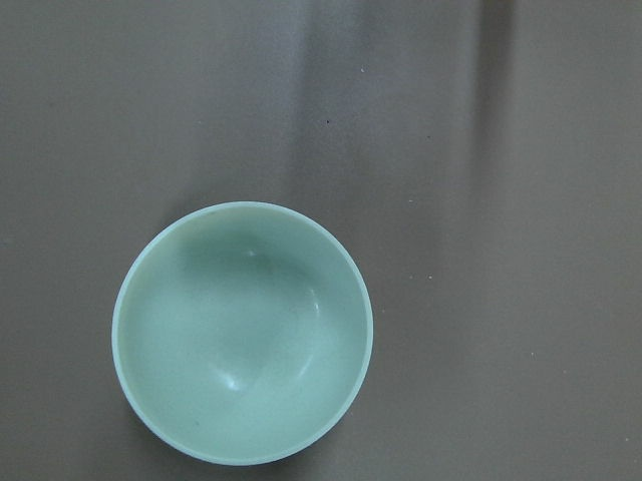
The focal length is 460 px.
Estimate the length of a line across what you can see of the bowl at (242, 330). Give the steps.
Physical span ≈ 13.4 cm
Opposite edges: (112, 333), (372, 333)
Span in the image = 372 - 112 = 260 px
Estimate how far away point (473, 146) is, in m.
0.320
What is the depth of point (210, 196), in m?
0.306
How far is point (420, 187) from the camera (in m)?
0.315
